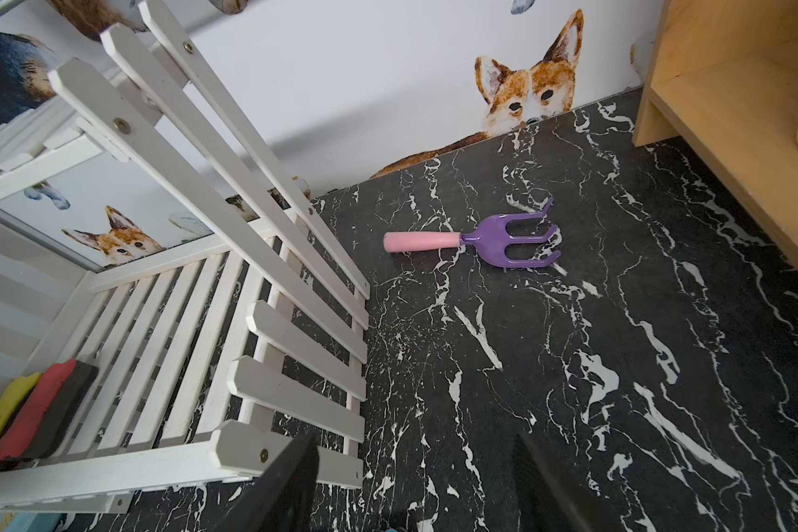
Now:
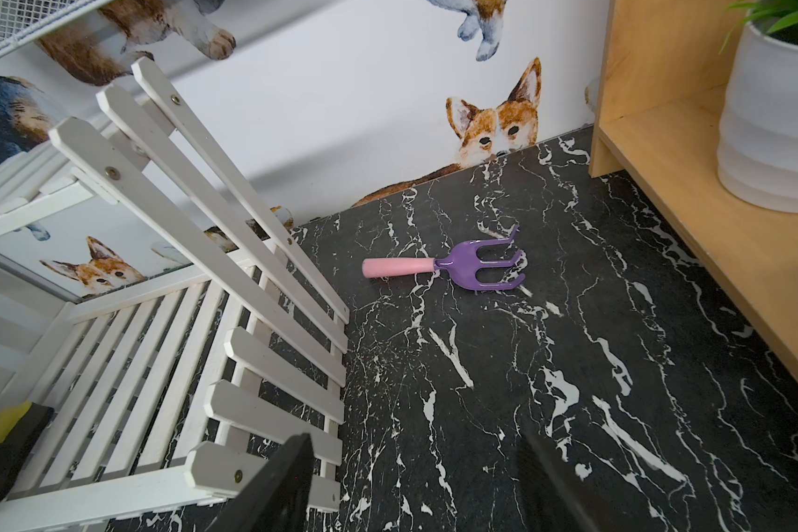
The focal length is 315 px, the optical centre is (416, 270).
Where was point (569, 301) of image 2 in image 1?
[609, 280]
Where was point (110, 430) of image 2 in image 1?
[135, 398]
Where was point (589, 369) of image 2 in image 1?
[630, 354]
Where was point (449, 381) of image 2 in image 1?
[476, 362]
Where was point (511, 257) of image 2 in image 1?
[543, 233]
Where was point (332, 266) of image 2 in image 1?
[351, 239]
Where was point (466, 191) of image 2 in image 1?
[494, 162]
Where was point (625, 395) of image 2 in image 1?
[671, 383]
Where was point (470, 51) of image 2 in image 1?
[505, 2]
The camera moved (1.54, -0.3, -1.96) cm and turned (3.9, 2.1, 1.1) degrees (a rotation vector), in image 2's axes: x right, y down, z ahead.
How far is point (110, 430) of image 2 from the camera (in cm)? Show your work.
Same point in image 1: (135, 398)
Lens distortion: small, but non-square pixels can throw off triangulation
Depth ≈ 26.4 cm
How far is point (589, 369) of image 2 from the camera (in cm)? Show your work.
Same point in image 1: (630, 354)
Lens distortion: small
With the camera's turn undone = (630, 354) rotated by (-3.9, -2.1, -1.1) degrees = (619, 371)
Disparity in x = 619 − 589 = 30 px
Pixels from centre = 619 − 416 = 203 px
Depth = (focal length × move right − pixels from centre × move ahead) ÷ disparity = (315 × 1.54 − 203 × (-1.96)) ÷ 30 = (485.1 − (-397.88)) ÷ 30 = 882.98 ÷ 30 = 29.4 cm
